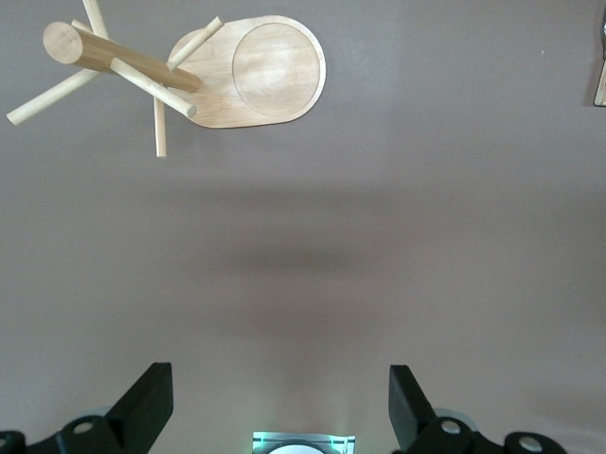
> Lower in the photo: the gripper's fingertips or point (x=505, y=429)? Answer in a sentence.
Point (x=505, y=429) is lower in the photo.
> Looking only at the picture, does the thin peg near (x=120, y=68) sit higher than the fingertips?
Yes.
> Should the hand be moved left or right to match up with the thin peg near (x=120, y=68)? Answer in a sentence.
Aligning the TCP with the thin peg near (x=120, y=68) requires a shift to the left.
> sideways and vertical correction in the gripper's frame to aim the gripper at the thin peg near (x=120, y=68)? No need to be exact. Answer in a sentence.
To center the thin peg near (x=120, y=68) on the tool axis, the gripper moves 5 in left and 7 in up.
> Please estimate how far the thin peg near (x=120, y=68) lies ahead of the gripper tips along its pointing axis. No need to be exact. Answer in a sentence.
The along-axis distance from the fingertips to the thin peg near (x=120, y=68) works out to 5 in.
